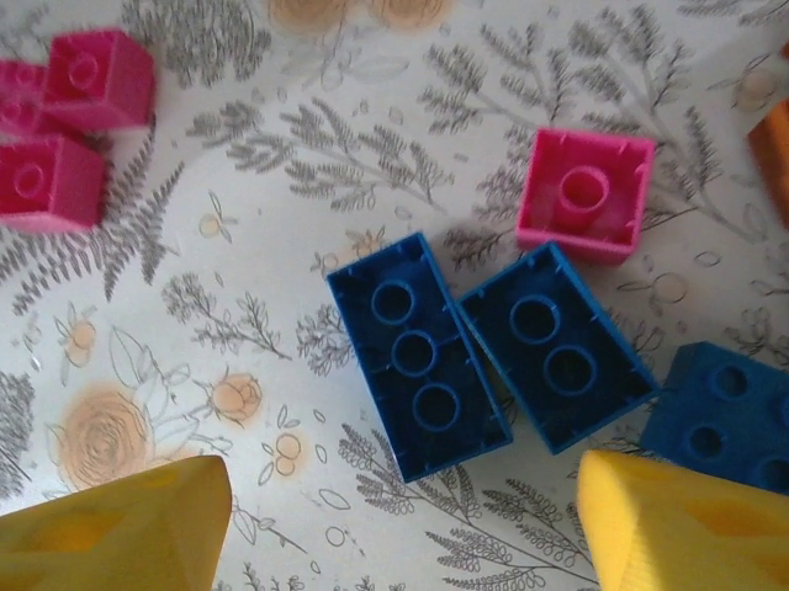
Q1. Which of the six-stud blue brick at 719,421 or the pink brick at 587,181 would a wiper moving upward from the image's bottom border reach sooner? Format: JSON
A1. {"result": "the six-stud blue brick"}

Q2. If you're looking at the pink brick at 587,181 in the image and want to look at the blue lego at 439,411 next, which way do you shift your gaze, left or right? Format: JSON
A2. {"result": "left"}

Q3. Counting items across the picture from one side, which side, left or right, should you count from for the six-stud blue brick at 719,421 to be counted before the pink brick at 587,181? Format: JSON
A3. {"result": "right"}

Q4. With y pointing up, when moving the mouse from the pink brick at 587,181 to the blue lego at 439,411, is the vertical offset positive or negative? Format: JSON
A4. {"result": "negative"}

Q5. If this picture were rotated 180 degrees, would the blue lego at 439,411 end up to the right or left of the six-stud blue brick at 719,421? Format: JSON
A5. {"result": "right"}

